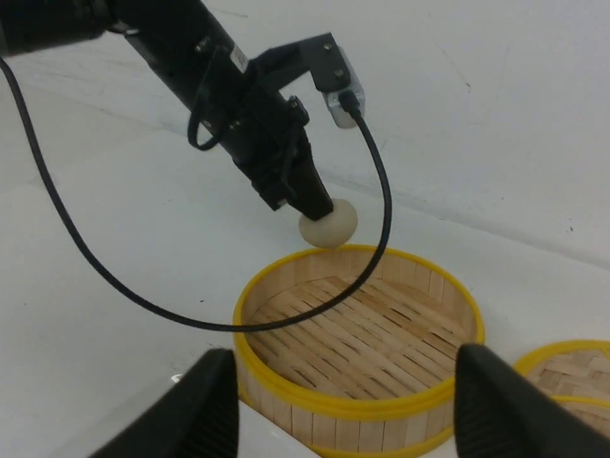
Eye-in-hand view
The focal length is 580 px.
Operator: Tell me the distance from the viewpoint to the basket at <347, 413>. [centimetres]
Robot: 43.3 centimetres, roughly.
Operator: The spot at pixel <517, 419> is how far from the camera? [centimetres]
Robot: Somewhere near 8.4 centimetres.
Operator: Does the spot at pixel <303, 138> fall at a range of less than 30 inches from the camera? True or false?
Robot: True
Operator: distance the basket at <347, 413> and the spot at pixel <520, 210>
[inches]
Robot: Around 17.3 inches, point to point.
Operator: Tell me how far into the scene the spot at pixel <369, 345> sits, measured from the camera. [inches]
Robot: That's 21.6 inches.
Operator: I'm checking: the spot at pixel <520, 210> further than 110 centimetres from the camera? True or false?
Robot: False
